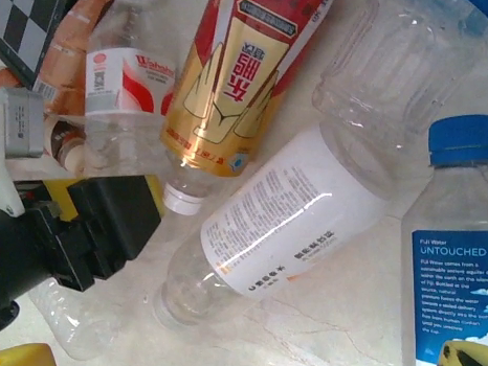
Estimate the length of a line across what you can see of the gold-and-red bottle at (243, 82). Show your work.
Physical span ≈ 6.4 cm
Endpoints: (188, 55), (281, 101)
Span in pixels = √((281 − 188)² + (101 − 55)²) = 104 px
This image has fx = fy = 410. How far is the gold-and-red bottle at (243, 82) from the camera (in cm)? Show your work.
Distance = focal length × physical span / span in pixels = 410 × 6.4 / 104 = 25.2 cm
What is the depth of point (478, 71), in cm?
22.1
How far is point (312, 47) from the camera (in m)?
0.276
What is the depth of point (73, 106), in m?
0.362
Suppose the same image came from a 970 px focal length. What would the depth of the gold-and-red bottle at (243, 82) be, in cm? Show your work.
Distance = focal length × physical span / span in pixels = 970 × 6.4 / 104 = 59.7 cm
